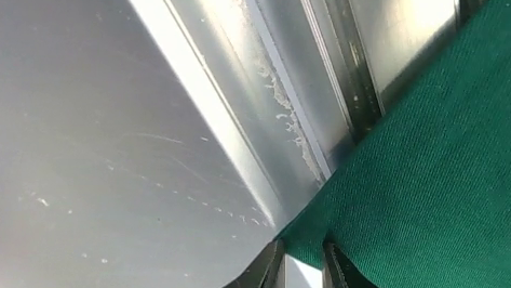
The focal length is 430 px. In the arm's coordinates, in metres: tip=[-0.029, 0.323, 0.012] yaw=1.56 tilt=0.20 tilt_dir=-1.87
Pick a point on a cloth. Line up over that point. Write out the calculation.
Cloth: at (488, 204)
Going straight down, the gripper lands at: (302, 251)
Gap right in the image ≈ 0.053 m
Gap up in the image ≈ 0.035 m
Image right, in the arm's axes = (cos(yaw), sin(yaw)) = (cos(1.56), sin(1.56)) = (0.011, 1.000)
Image up, in the arm's axes = (-sin(yaw), cos(yaw)) = (-1.000, 0.011)
Move = gap right × image right + gap up × image up = 0.053 × (0.011, 1.000) + 0.035 × (-1.000, 0.011) = (-0.034, 0.053) m
Goal = tip + move = (-0.029, 0.323) + (-0.034, 0.053) = (-0.063, 0.376) m
Distance to move = √((-0.034)² + 0.053²) = 0.063 m
Already lined up (within 0.02 m)? 0.063 ≥ 0.02, so no
